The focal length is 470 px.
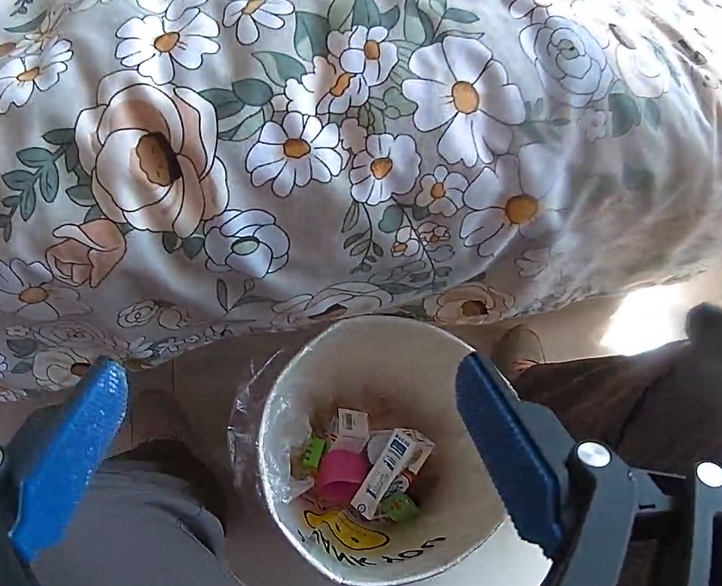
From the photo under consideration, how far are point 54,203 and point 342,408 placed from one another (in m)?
0.479

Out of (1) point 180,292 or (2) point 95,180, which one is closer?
(2) point 95,180

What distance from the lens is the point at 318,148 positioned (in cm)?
23.3

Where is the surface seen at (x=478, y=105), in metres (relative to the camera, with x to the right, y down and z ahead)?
(0.070, -0.105, 0.246)

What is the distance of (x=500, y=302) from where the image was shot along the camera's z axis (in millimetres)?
402

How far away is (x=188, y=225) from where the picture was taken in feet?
0.775

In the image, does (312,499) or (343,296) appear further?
(312,499)

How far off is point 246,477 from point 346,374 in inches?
7.62

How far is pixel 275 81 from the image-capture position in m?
0.219

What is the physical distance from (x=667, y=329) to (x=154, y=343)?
0.922m

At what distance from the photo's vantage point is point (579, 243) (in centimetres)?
33.8

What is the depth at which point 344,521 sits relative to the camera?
1.603 ft

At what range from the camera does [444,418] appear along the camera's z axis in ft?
1.768

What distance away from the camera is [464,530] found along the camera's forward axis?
40.4cm

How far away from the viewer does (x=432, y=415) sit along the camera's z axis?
56.1cm

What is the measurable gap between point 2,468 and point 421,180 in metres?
0.233

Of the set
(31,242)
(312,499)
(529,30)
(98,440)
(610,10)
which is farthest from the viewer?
(312,499)

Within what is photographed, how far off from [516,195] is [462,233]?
41 millimetres

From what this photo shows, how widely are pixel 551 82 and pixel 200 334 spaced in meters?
0.332

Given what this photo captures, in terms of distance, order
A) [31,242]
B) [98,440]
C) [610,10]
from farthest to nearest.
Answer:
[610,10]
[31,242]
[98,440]

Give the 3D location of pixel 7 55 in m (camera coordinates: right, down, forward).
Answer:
(-0.230, -0.152, 0.209)

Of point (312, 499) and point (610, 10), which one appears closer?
point (610, 10)

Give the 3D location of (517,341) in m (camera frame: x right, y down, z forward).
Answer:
(0.249, 0.080, 0.706)
